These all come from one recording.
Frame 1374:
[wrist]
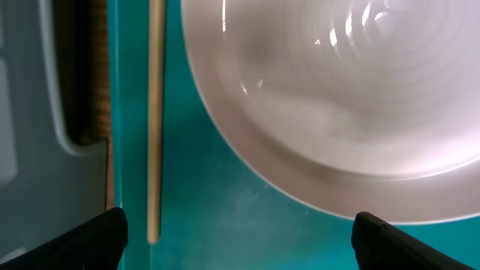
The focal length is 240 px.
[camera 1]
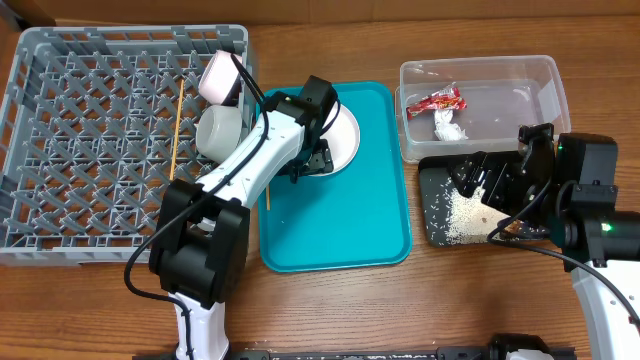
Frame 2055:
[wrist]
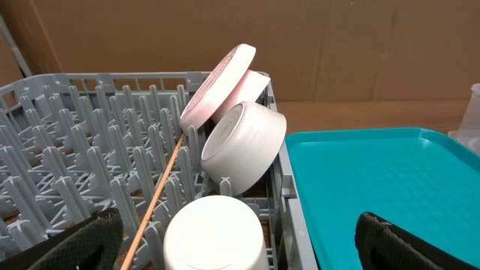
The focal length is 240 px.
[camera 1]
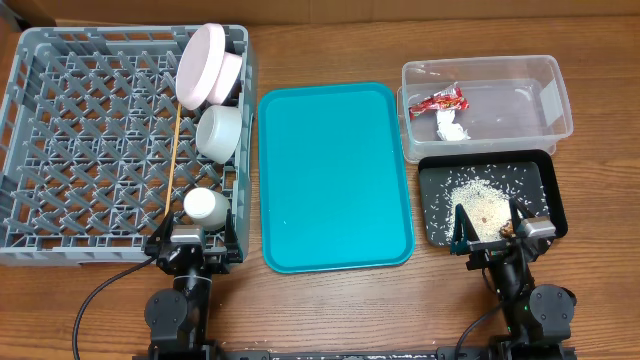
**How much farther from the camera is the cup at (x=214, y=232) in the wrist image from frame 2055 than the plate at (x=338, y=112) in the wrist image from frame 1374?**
0.9in.

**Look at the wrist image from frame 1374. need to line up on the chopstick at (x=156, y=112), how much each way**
Left 1.8in, up 1.0in.

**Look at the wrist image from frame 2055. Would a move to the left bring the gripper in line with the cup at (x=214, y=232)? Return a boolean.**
True

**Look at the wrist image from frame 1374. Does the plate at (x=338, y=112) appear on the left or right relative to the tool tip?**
Right.

